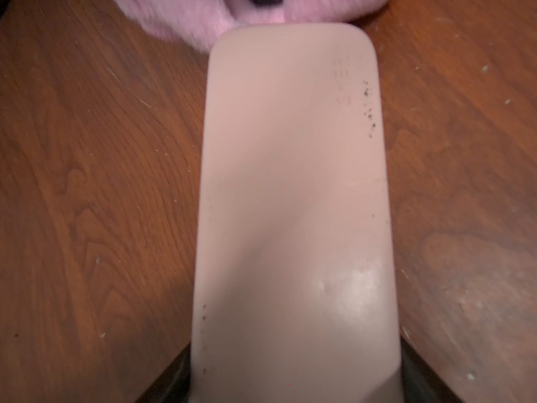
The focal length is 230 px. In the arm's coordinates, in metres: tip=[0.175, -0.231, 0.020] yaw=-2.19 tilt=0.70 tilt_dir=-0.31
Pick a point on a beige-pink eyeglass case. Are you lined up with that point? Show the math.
Beige-pink eyeglass case: pixel (299, 219)
Spot straight below the gripper: (305, 324)
Gap right in the image ≈ 0.004 m
Gap up in the image ≈ 0.043 m
Image right, in the arm's axes = (cos(yaw), sin(yaw)) = (cos(-2.19), sin(-2.19)) = (-0.580, -0.814)
Image up, in the arm's axes = (-sin(yaw), cos(yaw)) = (0.814, -0.580)
Move = gap right · image right + gap up · image up = 0.004 · (-0.580, -0.814) + 0.043 · (0.814, -0.580) = (0.033, -0.028) m
New position = tip + move = (0.175, -0.231) + (0.033, -0.028) = (0.208, -0.259) m
Length of the move = √(0.033² + (-0.028)²) = 0.043 m
Lined up (within 0.02 m)? 0.043 ≥ 0.02, so no
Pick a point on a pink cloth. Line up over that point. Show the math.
Pink cloth: pixel (196, 21)
Spot straight below the gripper: (305, 324)
Gap right in the image ≈ -0.038 m
Gap up in the image ≈ 0.126 m
Image right, in the arm's axes = (cos(yaw), sin(yaw)) = (cos(-2.19), sin(-2.19)) = (-0.580, -0.814)
Image up, in the arm's axes = (-sin(yaw), cos(yaw)) = (0.814, -0.580)
Move = gap right · image right + gap up · image up = -0.038 · (-0.580, -0.814) + 0.126 · (0.814, -0.580) = (0.125, -0.042) m
New position = tip + move = (0.175, -0.231) + (0.125, -0.042) = (0.300, -0.273) m
Length of the move = √(0.125² + (-0.042)²) = 0.132 m
Lined up before moving (within 0.02 m)? 0.132 ≥ 0.02, so no
